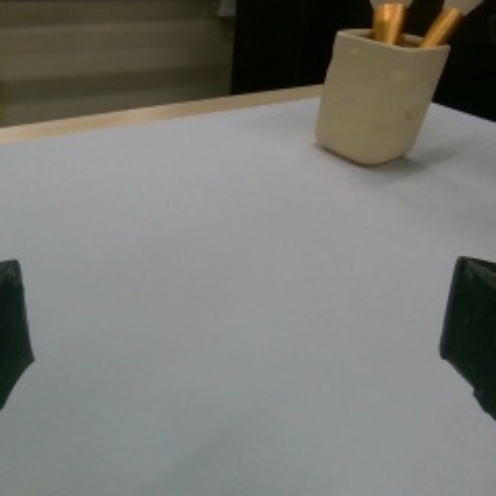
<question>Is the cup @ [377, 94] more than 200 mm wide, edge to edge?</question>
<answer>Nope</answer>
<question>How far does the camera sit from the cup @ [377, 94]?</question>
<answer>15.4 in</answer>
